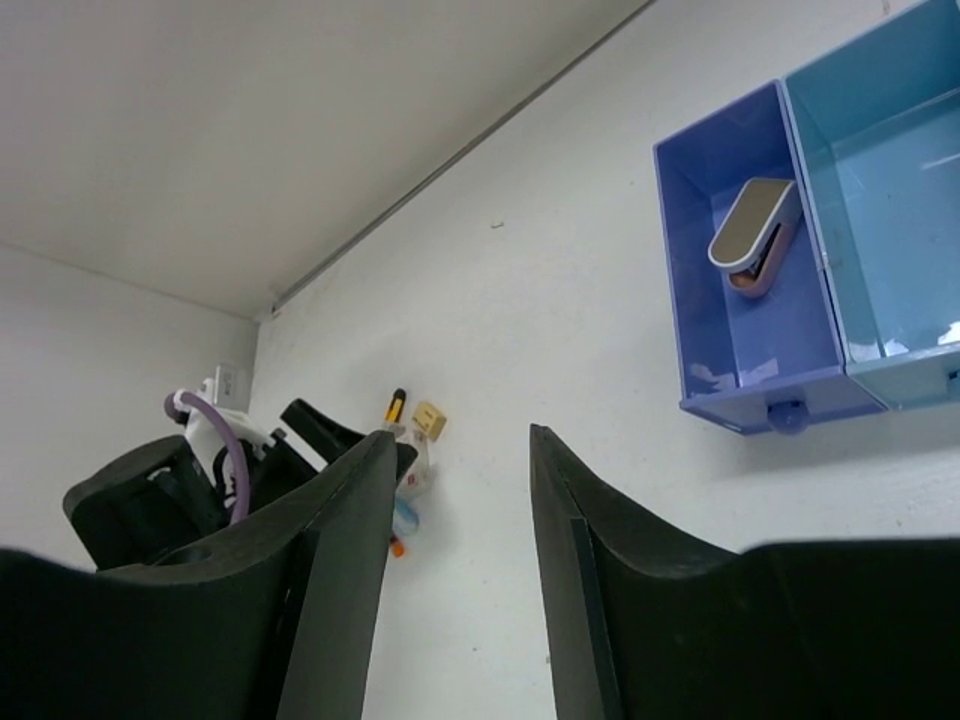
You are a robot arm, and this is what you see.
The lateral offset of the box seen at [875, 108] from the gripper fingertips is 0.218 m to the right.
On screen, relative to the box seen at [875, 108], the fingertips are lower.
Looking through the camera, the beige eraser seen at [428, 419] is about 0.536 m away.
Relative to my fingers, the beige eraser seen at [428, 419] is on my left.
